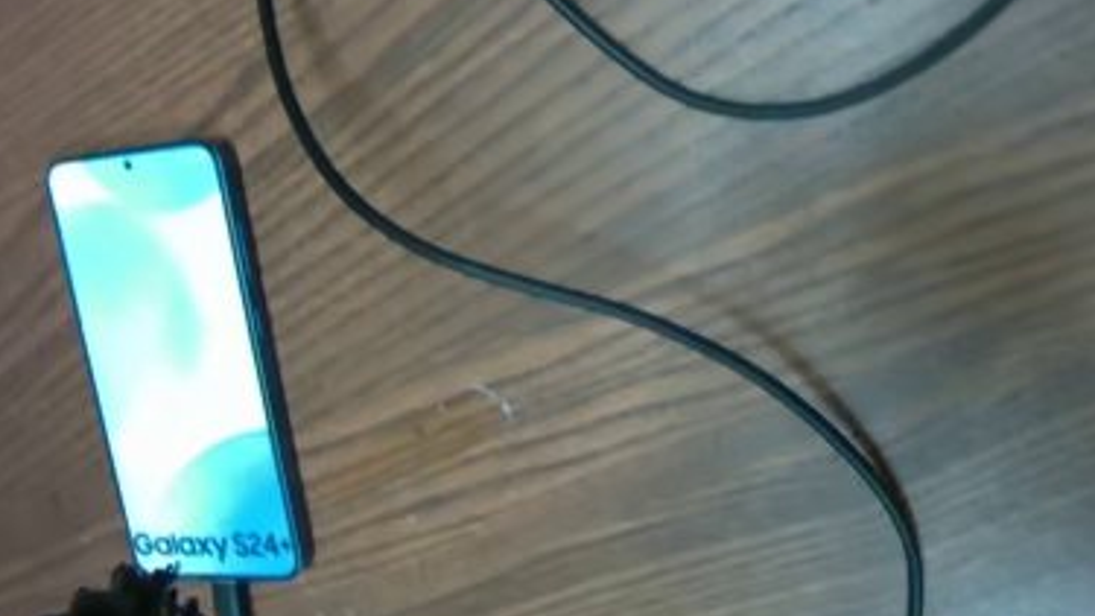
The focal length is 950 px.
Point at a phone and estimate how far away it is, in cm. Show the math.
Location: (144, 202)
Edges: (137, 151), (223, 577)
Size in pixels = sqrt((223 - 137)^2 + (577 - 151)^2) = 435 px
Real size: about 15.6 cm
Depth = focal length * real size / size in pixels = 950 * 15.6 / 435 = 34.1 cm
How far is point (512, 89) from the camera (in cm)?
29.3
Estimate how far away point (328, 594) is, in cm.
34.6
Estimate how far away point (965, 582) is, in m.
0.29
